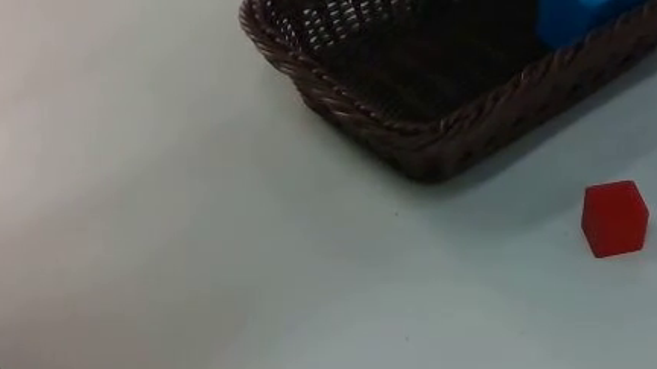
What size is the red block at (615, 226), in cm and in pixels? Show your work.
Physical span ≈ 3.9 cm
Edges: (609, 184), (620, 252)
Span in the image = √((620 - 609)² + (252 - 184)²) = 69 px
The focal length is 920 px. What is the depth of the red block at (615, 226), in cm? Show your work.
Depth = focal length × physical span / span in the image = 920 × 3.9 / 69 = 52.0 cm
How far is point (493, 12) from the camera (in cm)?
67.5
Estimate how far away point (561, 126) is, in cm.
60.6
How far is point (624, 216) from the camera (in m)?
0.514
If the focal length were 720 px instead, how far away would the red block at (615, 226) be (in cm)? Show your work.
Depth = focal length × physical span / span in the image = 720 × 3.9 / 69 = 40.7 cm
